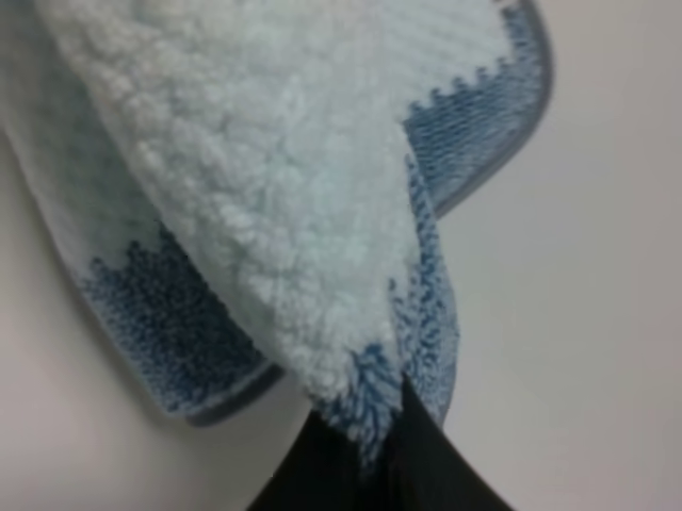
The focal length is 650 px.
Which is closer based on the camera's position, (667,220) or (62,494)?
(62,494)

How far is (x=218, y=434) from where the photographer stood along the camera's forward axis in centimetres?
21.6

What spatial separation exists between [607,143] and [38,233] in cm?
22.1

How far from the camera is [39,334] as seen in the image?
18.3cm

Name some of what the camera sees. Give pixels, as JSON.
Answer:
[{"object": "towel", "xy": [268, 201]}]

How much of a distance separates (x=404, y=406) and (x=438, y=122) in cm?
12.6

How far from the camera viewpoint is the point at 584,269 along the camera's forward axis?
28.4 centimetres

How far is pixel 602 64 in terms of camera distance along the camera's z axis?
26.5cm

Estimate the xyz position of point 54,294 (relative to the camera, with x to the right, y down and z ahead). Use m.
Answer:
(-0.081, 0.011, 0.184)

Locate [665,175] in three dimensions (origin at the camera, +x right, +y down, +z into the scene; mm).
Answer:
(145, -37, 296)

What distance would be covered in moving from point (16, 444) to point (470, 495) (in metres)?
0.154

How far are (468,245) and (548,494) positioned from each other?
0.437 ft

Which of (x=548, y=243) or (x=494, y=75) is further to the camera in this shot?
(x=548, y=243)

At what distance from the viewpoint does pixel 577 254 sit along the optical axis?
280 millimetres

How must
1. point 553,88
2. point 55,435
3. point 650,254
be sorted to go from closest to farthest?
point 55,435 < point 553,88 < point 650,254

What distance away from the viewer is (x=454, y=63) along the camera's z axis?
0.207 metres

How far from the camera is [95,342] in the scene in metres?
0.191

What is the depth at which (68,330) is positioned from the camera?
0.614ft
